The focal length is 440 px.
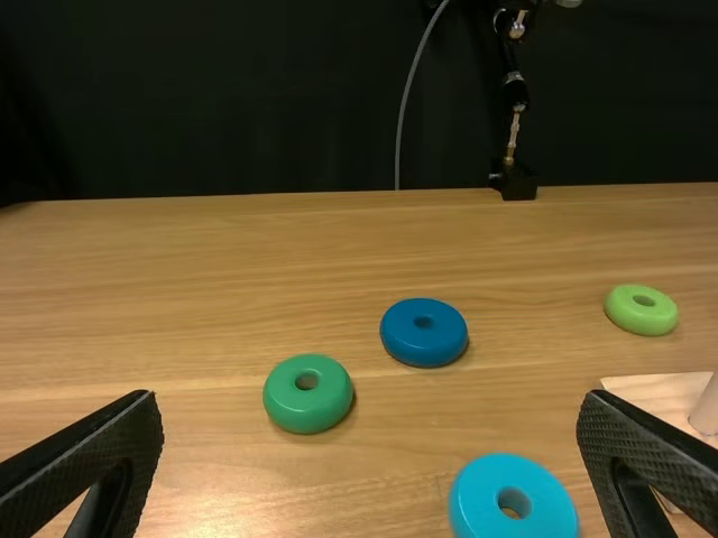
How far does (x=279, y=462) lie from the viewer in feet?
0.839

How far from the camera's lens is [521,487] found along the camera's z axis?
222mm

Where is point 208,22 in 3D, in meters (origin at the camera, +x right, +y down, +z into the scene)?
(-0.200, -0.315, 0.562)

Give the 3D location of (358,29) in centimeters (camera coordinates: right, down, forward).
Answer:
(-0.6, -31.7, 58.3)

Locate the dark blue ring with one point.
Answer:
[425,344]

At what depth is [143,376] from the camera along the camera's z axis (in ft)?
1.029

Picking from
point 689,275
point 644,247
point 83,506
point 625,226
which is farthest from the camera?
point 625,226

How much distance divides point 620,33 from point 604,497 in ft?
2.500

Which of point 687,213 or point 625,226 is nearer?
point 625,226

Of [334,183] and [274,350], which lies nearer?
[274,350]

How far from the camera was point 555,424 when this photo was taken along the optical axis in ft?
0.916

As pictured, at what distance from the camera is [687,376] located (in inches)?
11.34

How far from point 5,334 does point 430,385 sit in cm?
34.1

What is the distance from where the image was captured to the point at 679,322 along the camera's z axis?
0.368m

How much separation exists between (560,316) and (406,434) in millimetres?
185

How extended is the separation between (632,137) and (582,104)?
0.109 m

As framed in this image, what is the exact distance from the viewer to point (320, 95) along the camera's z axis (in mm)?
618

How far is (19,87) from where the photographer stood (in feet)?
1.903
